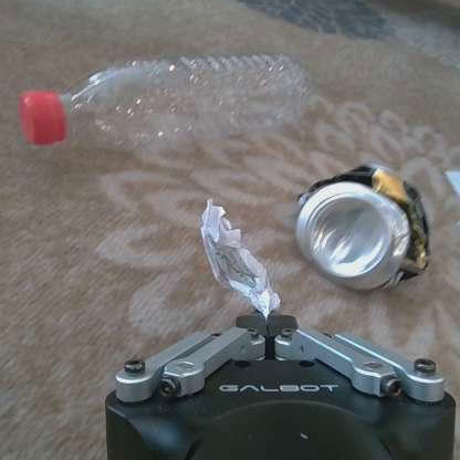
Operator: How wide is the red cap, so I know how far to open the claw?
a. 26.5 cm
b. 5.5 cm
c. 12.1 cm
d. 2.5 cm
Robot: d. 2.5 cm
